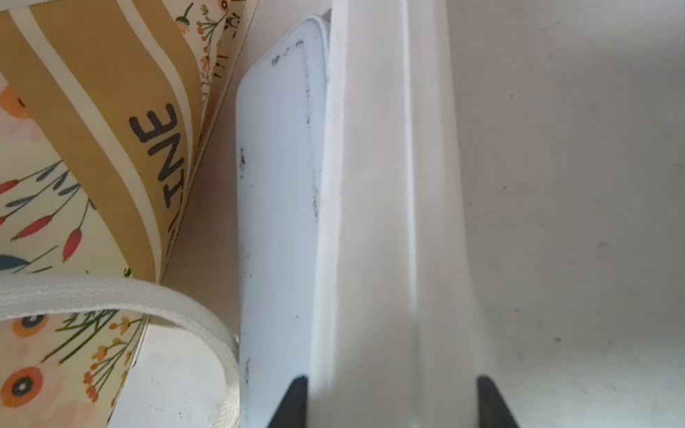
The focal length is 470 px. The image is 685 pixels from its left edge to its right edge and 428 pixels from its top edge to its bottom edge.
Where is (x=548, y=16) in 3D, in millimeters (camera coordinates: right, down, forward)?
(75, -67, 154)

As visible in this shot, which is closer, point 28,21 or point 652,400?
point 652,400

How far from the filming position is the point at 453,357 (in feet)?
0.295

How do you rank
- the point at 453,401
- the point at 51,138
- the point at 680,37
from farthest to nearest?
the point at 51,138 → the point at 680,37 → the point at 453,401

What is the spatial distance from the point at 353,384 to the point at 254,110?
0.200 m

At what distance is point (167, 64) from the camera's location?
0.961ft

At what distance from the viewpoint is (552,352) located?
0.501 feet

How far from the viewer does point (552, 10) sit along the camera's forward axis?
0.153 meters

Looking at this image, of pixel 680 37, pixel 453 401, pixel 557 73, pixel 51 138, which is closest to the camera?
pixel 453 401

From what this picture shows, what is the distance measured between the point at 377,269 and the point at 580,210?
85mm

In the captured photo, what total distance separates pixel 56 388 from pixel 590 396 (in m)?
0.212

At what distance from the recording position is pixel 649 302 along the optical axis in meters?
0.129

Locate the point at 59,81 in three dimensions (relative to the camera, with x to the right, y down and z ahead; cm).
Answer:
(-14.3, -6.5, 24.6)

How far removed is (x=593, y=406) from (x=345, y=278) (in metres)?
0.097

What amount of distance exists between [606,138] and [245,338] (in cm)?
18.9

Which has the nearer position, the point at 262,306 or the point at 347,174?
the point at 347,174

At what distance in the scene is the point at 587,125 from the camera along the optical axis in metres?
0.143

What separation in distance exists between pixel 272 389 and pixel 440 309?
15.3 centimetres

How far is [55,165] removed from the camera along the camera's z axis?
23.8 cm

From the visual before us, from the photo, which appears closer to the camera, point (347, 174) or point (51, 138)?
point (347, 174)

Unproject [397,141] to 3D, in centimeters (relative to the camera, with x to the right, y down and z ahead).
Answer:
(1.3, -1.6, 10.8)

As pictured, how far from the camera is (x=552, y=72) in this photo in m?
0.153

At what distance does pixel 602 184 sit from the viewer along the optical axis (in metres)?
0.139
